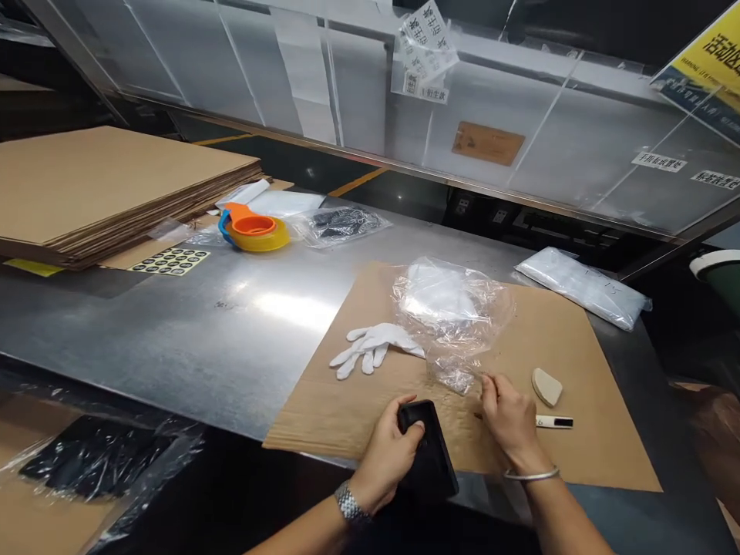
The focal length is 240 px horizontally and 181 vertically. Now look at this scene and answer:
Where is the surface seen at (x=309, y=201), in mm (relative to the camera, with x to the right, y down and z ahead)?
(-161, -286, 756)

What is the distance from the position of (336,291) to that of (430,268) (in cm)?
20.4

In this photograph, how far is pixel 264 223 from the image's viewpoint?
0.623 meters

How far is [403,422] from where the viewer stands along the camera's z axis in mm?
304

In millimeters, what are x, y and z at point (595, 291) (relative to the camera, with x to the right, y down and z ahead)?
(544, 47, 485)

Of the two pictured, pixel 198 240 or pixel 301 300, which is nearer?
pixel 301 300

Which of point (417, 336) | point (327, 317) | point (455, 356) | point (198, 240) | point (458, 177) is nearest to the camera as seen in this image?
point (455, 356)

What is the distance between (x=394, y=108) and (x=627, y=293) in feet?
2.571

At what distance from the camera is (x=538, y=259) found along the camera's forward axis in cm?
57.1

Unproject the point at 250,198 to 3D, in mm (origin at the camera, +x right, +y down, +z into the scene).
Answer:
(-298, -274, 740)

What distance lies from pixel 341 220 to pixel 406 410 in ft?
1.837

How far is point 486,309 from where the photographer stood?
1.558ft

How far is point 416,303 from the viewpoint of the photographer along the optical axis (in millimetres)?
473

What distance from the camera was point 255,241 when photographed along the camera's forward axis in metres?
0.628

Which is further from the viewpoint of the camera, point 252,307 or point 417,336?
point 252,307

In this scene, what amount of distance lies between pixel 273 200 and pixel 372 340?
1.968ft

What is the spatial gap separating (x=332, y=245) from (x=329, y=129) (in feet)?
1.190

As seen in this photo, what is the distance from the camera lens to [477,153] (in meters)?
0.516

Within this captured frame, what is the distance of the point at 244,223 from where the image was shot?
24.59 inches

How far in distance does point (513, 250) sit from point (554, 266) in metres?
0.124

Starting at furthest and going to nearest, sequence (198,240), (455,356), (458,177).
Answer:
1. (198,240)
2. (458,177)
3. (455,356)

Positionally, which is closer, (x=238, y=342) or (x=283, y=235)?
(x=238, y=342)

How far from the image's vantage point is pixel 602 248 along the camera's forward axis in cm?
147.7
